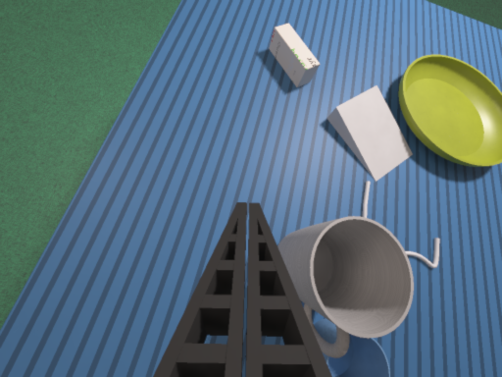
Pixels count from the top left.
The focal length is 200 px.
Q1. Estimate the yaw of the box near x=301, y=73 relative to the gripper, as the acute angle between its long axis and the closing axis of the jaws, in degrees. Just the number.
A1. 57

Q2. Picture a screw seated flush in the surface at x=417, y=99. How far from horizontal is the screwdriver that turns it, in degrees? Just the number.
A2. 90

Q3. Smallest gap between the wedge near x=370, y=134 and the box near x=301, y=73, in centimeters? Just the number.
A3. 8

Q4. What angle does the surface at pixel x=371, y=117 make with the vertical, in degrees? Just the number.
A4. 78

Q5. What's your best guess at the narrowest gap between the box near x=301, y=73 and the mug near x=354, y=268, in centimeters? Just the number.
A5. 25

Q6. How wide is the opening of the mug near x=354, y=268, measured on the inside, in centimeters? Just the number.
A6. 9

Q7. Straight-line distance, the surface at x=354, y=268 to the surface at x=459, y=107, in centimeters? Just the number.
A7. 44

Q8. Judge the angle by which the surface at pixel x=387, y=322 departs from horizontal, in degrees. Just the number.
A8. 89

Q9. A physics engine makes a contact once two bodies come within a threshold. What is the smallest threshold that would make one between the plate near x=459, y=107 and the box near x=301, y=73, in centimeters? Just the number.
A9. 16

